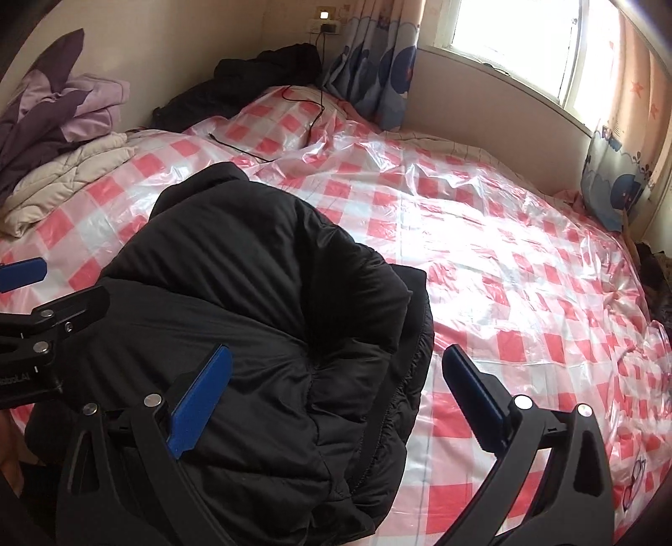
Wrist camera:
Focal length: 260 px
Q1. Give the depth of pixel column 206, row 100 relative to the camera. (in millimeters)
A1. 630 mm from the camera.

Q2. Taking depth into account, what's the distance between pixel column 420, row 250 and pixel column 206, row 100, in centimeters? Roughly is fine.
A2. It's about 80 cm.

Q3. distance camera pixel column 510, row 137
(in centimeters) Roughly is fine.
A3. Estimated at 75 cm.

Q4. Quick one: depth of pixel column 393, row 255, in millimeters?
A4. 510 mm, roughly.

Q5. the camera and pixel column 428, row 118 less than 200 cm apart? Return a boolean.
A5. true

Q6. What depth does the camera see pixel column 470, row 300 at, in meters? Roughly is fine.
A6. The depth is 0.46 m.

